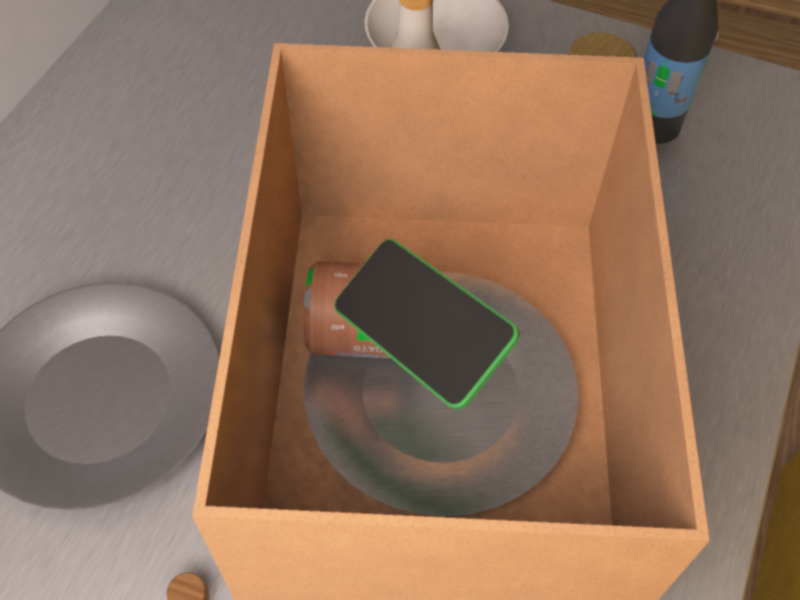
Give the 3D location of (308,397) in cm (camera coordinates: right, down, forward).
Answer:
(-7.9, 8.5, 81.5)

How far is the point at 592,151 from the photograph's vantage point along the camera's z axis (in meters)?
0.846

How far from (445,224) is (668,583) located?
437 mm

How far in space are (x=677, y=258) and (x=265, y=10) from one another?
561 mm

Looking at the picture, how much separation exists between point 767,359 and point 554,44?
1.462 feet

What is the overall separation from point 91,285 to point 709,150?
64.6 cm

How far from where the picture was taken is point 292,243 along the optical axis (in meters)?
0.883

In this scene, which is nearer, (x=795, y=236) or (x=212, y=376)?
(x=212, y=376)

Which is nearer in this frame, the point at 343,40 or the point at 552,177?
the point at 552,177

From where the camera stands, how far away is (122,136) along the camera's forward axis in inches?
39.47

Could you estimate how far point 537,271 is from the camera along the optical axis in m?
0.909

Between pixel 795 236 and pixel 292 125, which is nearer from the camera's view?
pixel 292 125

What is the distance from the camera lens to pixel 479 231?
934 mm

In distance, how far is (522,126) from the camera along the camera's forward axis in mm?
823

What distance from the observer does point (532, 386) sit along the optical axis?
83.1cm

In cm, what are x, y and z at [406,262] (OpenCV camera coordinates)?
(0.5, -3.0, 75.1)

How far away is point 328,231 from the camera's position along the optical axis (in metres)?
0.932
